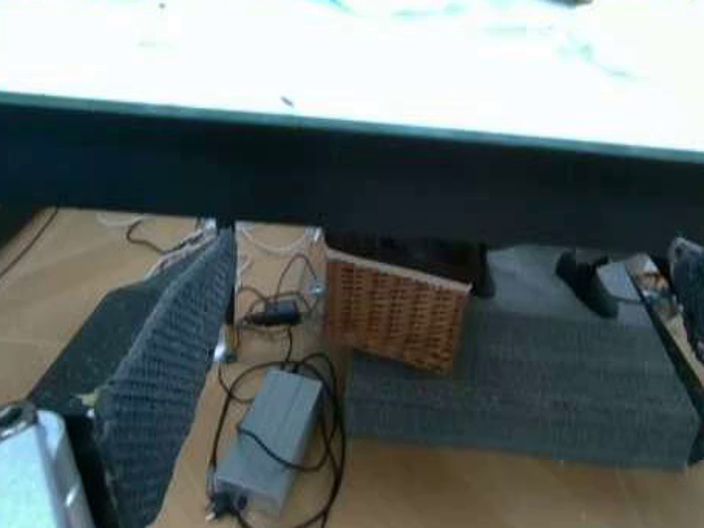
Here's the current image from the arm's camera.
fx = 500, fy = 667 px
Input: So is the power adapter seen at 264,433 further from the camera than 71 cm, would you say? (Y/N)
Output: Y.
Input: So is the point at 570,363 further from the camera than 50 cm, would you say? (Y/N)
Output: Y.
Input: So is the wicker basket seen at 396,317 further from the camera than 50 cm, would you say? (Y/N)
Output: Y.
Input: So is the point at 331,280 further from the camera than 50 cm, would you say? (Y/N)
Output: Y.
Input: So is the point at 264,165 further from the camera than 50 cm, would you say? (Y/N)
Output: N.
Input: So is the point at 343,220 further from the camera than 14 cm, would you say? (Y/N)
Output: Y.
